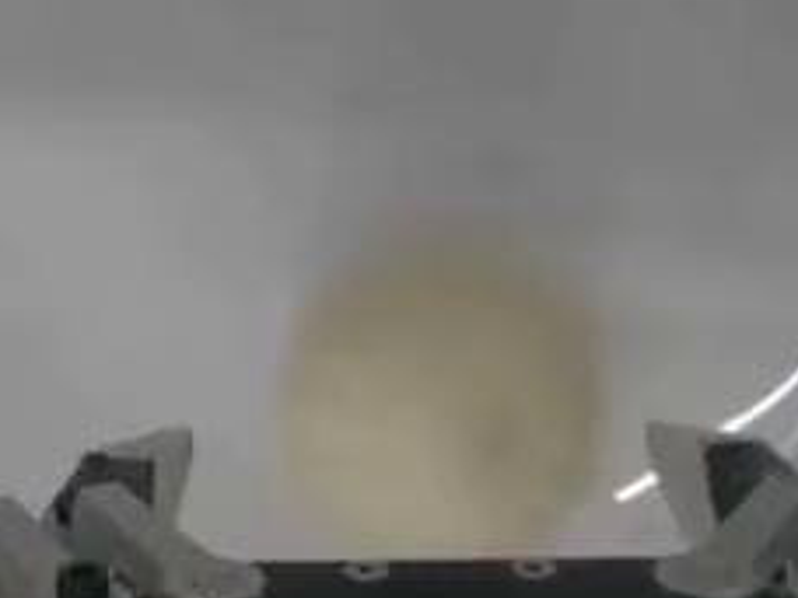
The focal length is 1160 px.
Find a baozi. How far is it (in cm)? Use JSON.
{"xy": [442, 389], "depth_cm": 30.8}
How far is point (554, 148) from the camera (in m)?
0.305
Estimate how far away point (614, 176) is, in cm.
30.7
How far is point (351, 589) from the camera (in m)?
0.162
